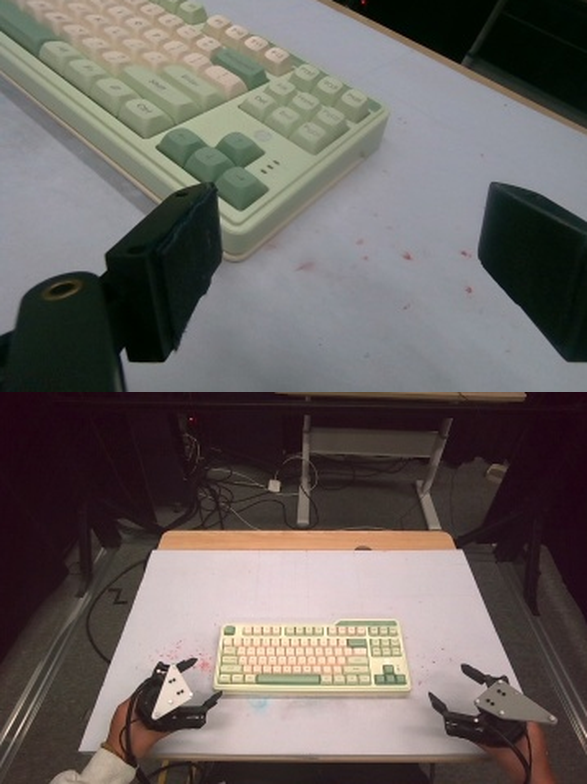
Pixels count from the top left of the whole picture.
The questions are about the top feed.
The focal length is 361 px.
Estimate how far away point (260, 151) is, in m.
0.19
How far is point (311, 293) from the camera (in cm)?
16.6
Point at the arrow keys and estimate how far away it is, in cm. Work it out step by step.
Location: (212, 161)
Opposite edges: (196, 177), (220, 152)
Span in pixels = √((220 − 196)² + (177 − 152)²) = 35 px
Physical span ≈ 1.6 cm
Depth = focal length × physical span / span in pixels = 361 × 1.6 / 35 = 16.5 cm
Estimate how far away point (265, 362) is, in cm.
13.8
